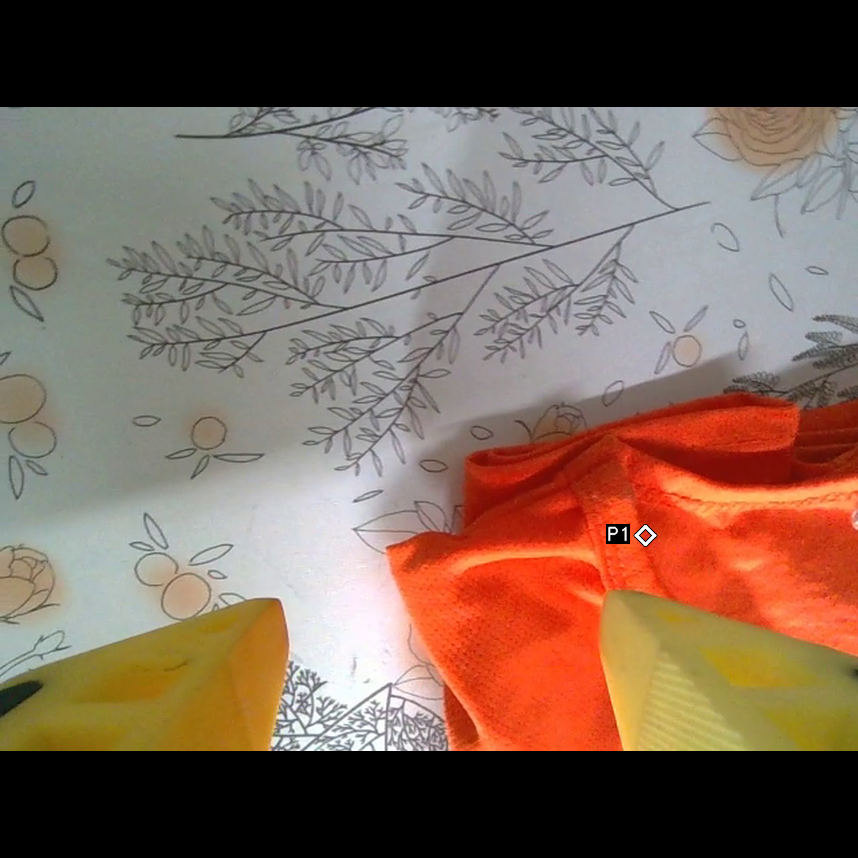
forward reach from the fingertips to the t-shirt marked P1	4.2 cm
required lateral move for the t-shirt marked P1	right
